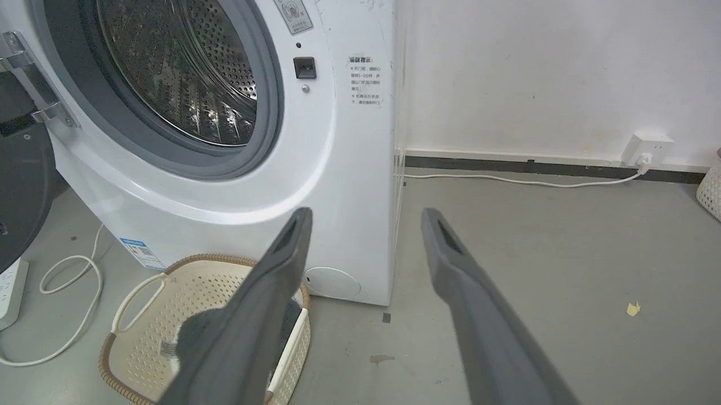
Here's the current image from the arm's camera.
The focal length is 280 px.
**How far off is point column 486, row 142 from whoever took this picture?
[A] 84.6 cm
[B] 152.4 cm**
A

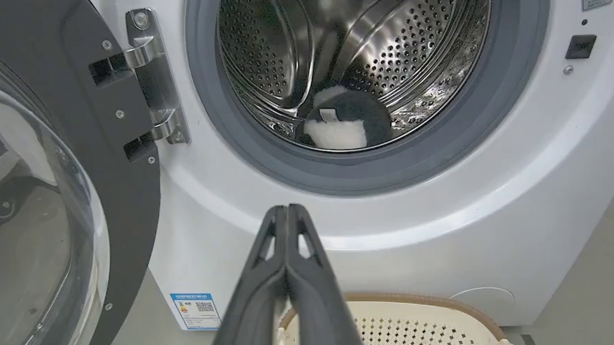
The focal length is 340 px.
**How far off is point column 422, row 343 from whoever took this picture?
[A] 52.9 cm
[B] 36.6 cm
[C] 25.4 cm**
A

